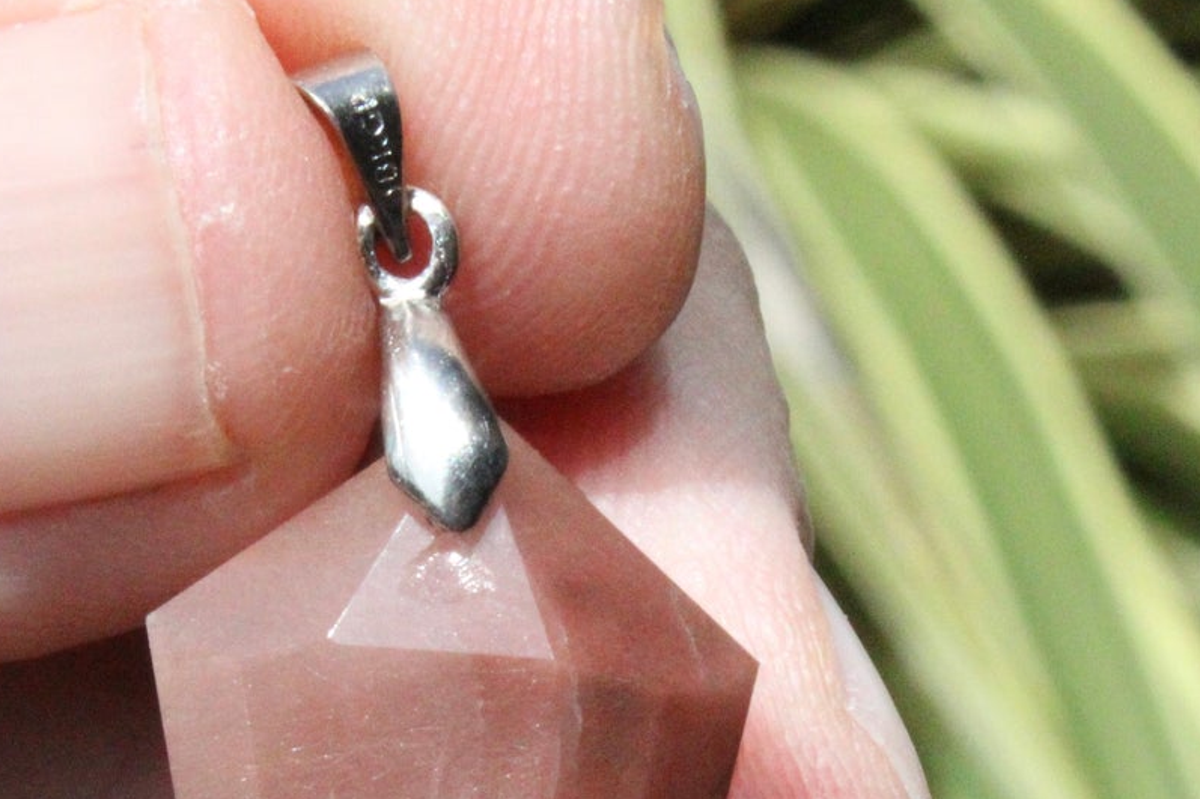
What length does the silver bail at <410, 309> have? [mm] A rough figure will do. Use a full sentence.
A ruler laid along the silver bail at <410, 309> would read about 14 millimetres.
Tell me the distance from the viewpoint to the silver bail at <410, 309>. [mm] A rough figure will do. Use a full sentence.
The image puts the silver bail at <410, 309> at a depth of 98 millimetres.
